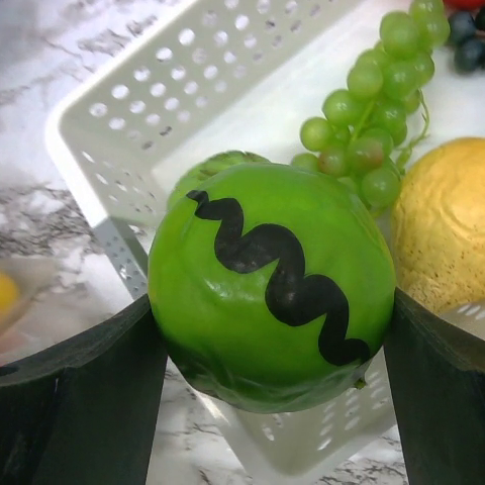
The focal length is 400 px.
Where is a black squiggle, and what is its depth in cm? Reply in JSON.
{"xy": [298, 298], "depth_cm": 9.8}
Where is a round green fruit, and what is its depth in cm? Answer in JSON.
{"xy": [271, 280], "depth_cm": 9.7}
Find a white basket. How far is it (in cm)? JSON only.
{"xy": [228, 75], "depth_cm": 24.2}
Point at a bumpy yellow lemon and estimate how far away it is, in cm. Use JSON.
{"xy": [471, 209], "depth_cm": 16.8}
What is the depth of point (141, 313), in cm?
11.5
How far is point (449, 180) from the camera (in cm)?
17.4
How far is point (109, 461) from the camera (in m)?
0.089
